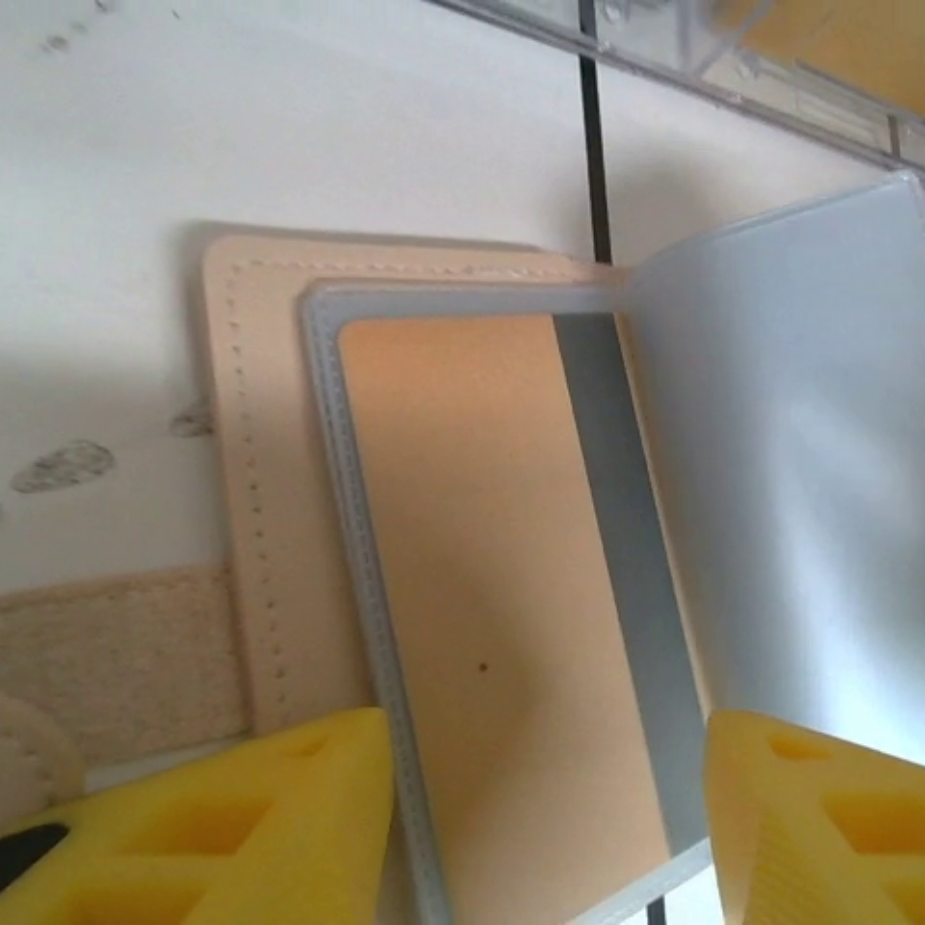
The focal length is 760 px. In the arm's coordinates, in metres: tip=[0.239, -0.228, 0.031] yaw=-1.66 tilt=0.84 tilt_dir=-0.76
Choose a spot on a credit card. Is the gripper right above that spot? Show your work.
Credit card: pixel (484, 636)
Spot straight below the gripper: (480, 725)
Gap right in the picture ≈ 0.001 m
Gap up in the picture ≈ 0.012 m
Picture right, in the arm's axes = (cos(yaw), sin(yaw)) = (cos(-1.66), sin(-1.66)) = (-0.089, -0.996)
Picture up, in the arm's axes = (-sin(yaw), cos(yaw)) = (0.996, -0.089)
Move = gap right × picture right + gap up × picture up = 0.001 × (-0.089, -0.996) + 0.012 × (0.996, -0.089) = (0.012, -0.002) m
New position = tip + move = (0.239, -0.228) + (0.012, -0.002) = (0.251, -0.230) m
Length of the move = √(0.012² + (-0.002)²) = 0.012 m
Lined up (within 0.02 m)? 0.012 < 0.02, so yes
